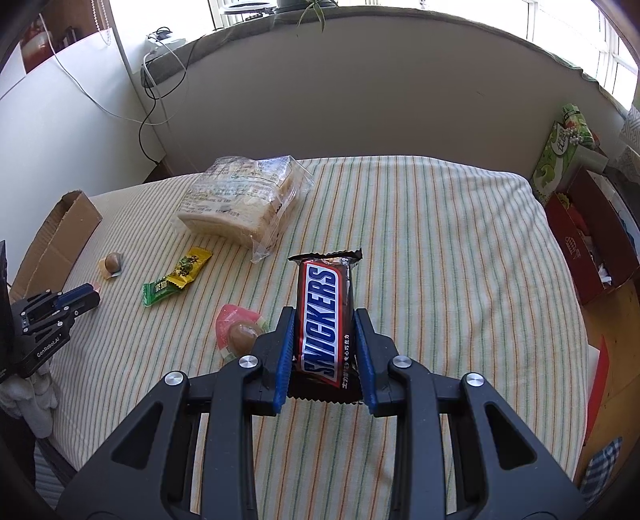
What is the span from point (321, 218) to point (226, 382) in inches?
6.47

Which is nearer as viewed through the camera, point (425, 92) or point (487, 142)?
point (425, 92)

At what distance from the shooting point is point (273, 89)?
468 millimetres

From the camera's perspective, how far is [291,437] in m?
0.115

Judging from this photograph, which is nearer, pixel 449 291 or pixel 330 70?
pixel 449 291

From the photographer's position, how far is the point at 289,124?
538 mm

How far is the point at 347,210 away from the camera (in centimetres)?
21.2

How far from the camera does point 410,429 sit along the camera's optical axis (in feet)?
0.160

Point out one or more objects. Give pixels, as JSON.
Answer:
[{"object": "green tissue box", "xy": [560, 152]}, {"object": "red carton", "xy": [588, 240]}]

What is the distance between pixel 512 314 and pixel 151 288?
305mm

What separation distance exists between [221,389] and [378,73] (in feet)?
1.882

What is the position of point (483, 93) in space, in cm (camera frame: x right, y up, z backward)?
(37.8, 37.1, -39.2)

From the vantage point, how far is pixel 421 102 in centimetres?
45.3

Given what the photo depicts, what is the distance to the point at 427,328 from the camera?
14.5 centimetres

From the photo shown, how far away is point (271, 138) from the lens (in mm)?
573

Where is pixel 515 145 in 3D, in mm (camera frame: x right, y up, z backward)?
(537, 295, -474)

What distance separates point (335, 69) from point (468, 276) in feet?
1.610

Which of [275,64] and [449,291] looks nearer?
[449,291]
